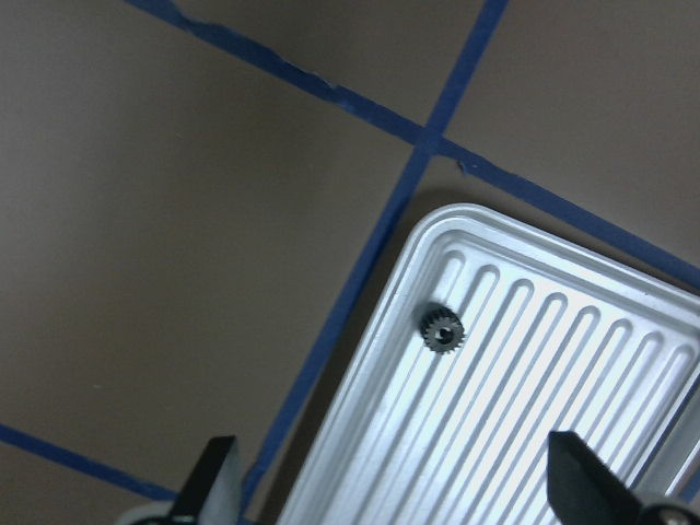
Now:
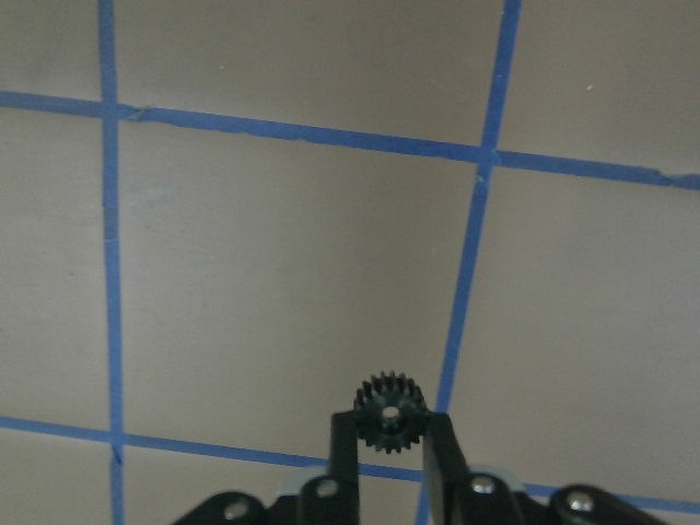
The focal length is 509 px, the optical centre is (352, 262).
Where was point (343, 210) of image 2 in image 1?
out of view
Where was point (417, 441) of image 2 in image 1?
on the gripper
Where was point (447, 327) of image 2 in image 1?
out of view
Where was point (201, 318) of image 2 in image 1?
out of view
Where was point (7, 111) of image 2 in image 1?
out of view
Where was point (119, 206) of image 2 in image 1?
out of view
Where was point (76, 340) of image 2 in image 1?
out of view
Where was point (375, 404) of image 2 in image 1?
moved
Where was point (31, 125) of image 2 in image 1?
out of view
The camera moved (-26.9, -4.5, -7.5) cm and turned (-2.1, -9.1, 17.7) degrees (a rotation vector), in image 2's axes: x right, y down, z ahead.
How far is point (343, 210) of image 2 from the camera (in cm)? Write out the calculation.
Match in image 1: out of view, so can't triangulate
Depth ≈ 33.0 cm
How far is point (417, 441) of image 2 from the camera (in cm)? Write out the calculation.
Match in image 1: it moves with the camera, so can't triangulate
Depth ≈ 15.5 cm
